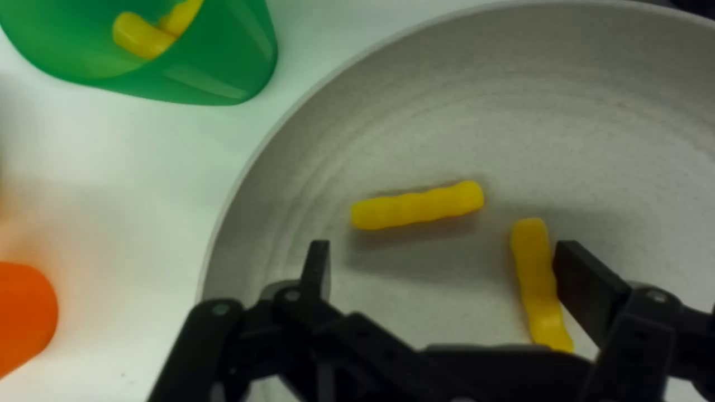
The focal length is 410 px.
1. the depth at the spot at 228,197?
15.7 cm
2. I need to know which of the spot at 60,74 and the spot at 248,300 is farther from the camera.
the spot at 248,300
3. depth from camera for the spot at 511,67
16.4 cm
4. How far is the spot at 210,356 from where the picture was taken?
9.1 cm
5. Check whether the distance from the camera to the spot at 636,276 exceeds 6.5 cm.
yes
